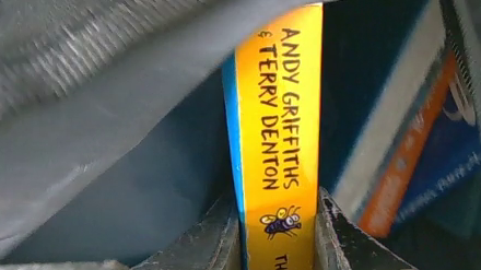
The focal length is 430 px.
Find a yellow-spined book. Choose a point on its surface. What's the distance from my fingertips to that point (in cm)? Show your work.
Where the fingertips would meet: pixel (280, 196), depth ≈ 14.9 cm
Yellow-spined book: pixel (281, 127), depth ≈ 10.0 cm
Ahead = object depth - fingertip depth = 10.0 - 14.9 = -4.9 cm
Right of the fingertips ≈ 0.1 cm
Down from the fingertips ≈ -2.2 cm
Straight-line distance = √(ahead² + right² + down²) = √((-4.9)² + 0.1² + (-2.2)²) = 5.4 cm
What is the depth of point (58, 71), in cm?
7.0
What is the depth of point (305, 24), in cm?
8.9
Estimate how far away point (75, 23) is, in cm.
7.0
